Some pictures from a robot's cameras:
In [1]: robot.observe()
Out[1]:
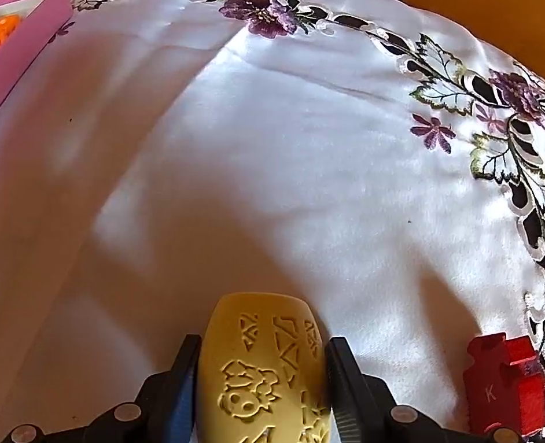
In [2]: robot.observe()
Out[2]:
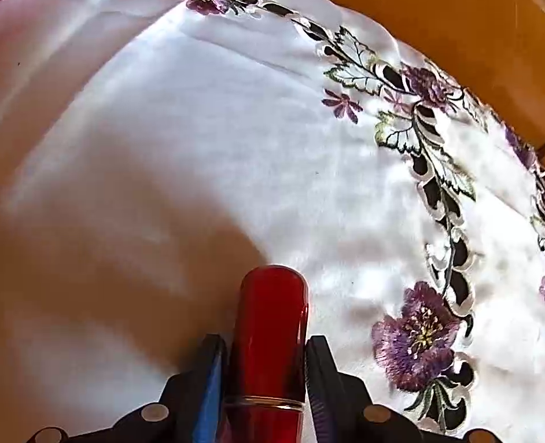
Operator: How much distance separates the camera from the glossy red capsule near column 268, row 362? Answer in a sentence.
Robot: I'd estimate 10.4 cm.
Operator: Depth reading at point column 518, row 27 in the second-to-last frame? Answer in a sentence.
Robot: It's 27.5 cm away.
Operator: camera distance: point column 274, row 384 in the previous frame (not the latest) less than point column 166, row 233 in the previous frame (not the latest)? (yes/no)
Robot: Yes
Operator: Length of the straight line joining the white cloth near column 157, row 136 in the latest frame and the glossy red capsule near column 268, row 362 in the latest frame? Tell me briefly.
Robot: Roughly 11.1 cm in a straight line.
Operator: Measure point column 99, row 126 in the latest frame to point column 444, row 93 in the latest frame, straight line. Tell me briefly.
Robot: 30.3 cm
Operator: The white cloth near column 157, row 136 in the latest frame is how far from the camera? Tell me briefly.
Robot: Roughly 15.5 cm.
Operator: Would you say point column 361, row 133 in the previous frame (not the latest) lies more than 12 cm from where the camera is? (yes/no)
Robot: Yes
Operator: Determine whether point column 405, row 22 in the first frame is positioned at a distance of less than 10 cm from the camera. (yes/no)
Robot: No
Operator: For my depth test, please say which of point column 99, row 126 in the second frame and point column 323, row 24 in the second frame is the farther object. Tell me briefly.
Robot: Probably point column 323, row 24 in the second frame.
